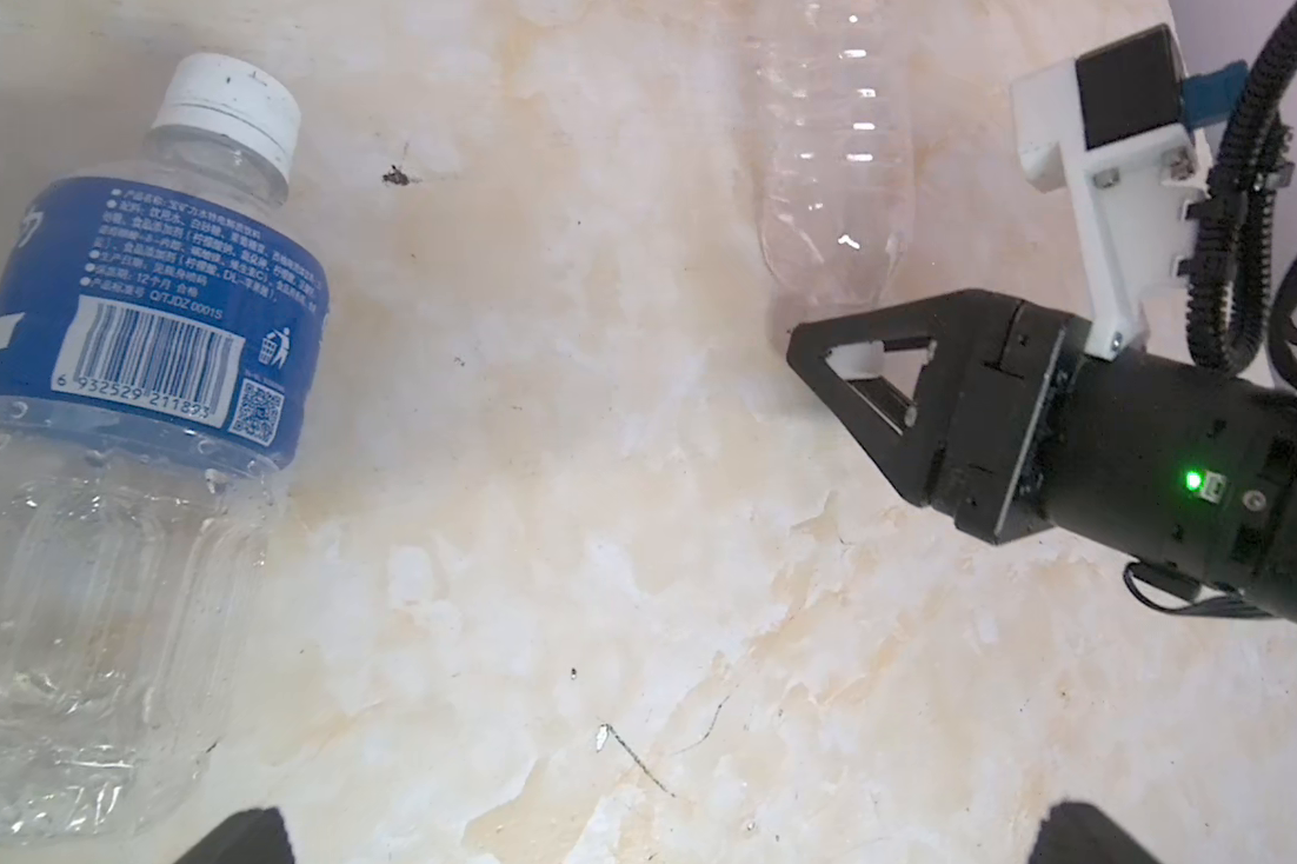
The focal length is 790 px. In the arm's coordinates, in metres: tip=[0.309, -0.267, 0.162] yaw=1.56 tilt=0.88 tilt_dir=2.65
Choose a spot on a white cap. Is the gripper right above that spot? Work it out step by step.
White cap: at (224, 99)
Spot straight below the gripper: (386, 744)
Gap right in the image ≈ -0.061 m
Gap up in the image ≈ 0.141 m
Image right, in the arm's axes = (cos(yaw), sin(yaw)) = (cos(1.56), sin(1.56)) = (0.011, 1.000)
Image up, in the arm's axes = (-sin(yaw), cos(yaw)) = (-1.000, 0.011)
Move = gap right × image right + gap up × image up = -0.061 × (0.011, 1.000) + 0.141 × (-1.000, 0.011) = (-0.142, -0.059) m
Goal = tip + move = (0.309, -0.267) + (-0.142, -0.059) = (0.167, -0.326) m
Distance to move = √((-0.142)² + (-0.059)²) = 0.154 m
Lined up (within 0.02 m)? 0.154 ≥ 0.02, so no
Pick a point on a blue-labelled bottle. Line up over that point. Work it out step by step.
Blue-labelled bottle: at (44, 688)
Spot straight below the gripper: (386, 744)
Gap right in the image ≈ -0.080 m
Gap up in the image ≈ 0.015 m
Image right, in the arm's axes = (cos(yaw), sin(yaw)) = (cos(1.56), sin(1.56)) = (0.011, 1.000)
Image up, in the arm's axes = (-sin(yaw), cos(yaw)) = (-1.000, 0.011)
Move = gap right × image right + gap up × image up = -0.080 × (0.011, 1.000) + 0.015 × (-1.000, 0.011) = (-0.016, -0.080) m
Goal = tip + move = (0.309, -0.267) + (-0.016, -0.080) = (0.293, -0.347) m
Distance to move = √((-0.016)² + (-0.080)²) = 0.082 m
Lined up before moving (within 0.02 m)? 0.082 ≥ 0.02, so no
